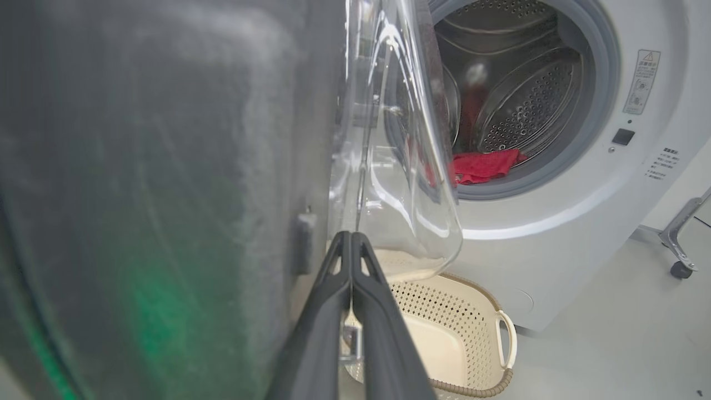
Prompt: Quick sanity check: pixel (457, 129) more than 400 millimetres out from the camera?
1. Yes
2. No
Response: 1.

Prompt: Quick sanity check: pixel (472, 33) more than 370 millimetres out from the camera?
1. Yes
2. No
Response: 1.

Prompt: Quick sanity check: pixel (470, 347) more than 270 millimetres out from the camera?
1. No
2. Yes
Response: 2.

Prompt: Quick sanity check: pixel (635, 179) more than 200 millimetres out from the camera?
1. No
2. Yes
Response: 2.

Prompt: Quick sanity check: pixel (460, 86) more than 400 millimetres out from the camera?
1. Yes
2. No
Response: 1.

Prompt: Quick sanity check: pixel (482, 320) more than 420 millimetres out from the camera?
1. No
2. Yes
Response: 2.

